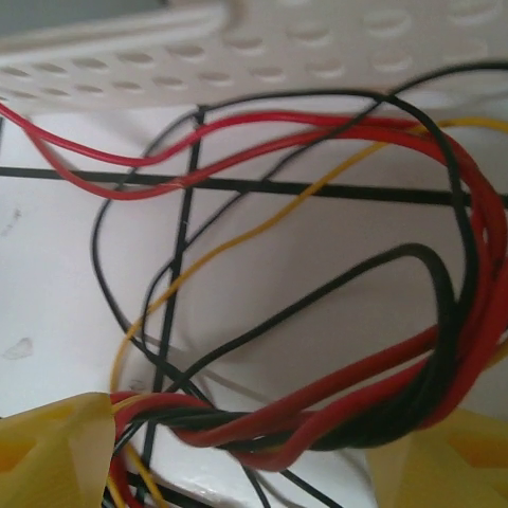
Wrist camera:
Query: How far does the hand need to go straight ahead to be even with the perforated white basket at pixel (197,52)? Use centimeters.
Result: 4.5
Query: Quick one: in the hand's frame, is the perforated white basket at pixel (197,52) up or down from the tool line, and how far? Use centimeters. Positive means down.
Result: -7.2
